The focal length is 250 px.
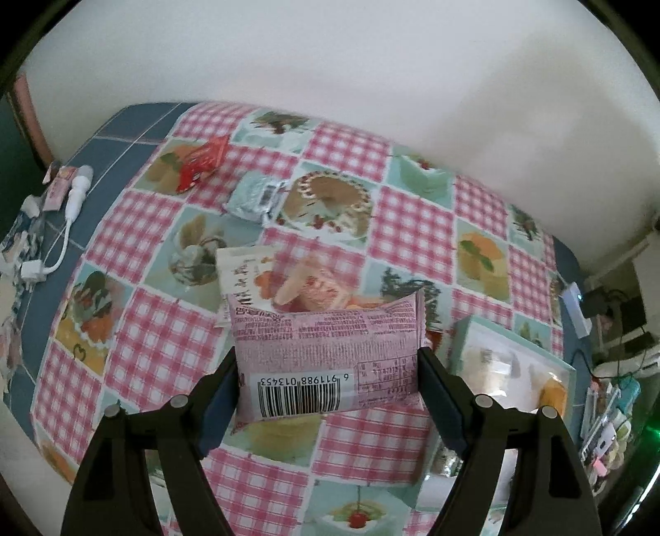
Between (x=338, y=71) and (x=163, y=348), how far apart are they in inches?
17.69

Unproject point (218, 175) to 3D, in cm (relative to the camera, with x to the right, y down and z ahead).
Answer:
(-15.3, -15.0, 30.5)

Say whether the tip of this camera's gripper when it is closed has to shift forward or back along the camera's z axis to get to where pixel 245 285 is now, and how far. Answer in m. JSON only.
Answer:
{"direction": "forward", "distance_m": 0.104}

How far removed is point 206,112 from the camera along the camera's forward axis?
0.331m

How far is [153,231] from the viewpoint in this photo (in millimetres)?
256

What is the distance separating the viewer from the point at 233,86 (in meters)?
0.345

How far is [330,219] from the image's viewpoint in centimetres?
30.4

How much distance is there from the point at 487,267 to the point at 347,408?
1.087 ft

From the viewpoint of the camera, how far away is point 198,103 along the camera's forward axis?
36.4cm

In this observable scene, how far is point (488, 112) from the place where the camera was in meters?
0.276

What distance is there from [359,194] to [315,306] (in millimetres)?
183

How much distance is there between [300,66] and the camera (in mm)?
299

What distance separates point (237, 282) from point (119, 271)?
0.540ft

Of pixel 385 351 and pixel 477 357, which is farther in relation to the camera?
pixel 477 357

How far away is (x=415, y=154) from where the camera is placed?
366 mm

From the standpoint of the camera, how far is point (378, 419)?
0.223 meters

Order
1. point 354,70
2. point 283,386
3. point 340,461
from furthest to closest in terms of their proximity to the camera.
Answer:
point 354,70 → point 340,461 → point 283,386

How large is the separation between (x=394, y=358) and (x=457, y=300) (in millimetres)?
237

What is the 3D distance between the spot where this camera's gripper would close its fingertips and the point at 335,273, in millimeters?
155

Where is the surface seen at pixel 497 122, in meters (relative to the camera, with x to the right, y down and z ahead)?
(0.275, -0.263, 0.283)

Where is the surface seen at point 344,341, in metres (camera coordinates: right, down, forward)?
(0.006, 0.023, 0.099)

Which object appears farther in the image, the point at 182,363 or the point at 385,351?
the point at 182,363

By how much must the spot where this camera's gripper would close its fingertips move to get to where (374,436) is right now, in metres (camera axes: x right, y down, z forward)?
(0.045, 0.116, 0.085)

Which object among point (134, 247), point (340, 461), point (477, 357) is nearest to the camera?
point (340, 461)

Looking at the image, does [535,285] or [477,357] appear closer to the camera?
[477,357]

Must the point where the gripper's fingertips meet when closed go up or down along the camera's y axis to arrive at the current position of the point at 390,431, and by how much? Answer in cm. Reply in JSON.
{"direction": "down", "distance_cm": 11.5}

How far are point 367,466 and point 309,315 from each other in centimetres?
20.1
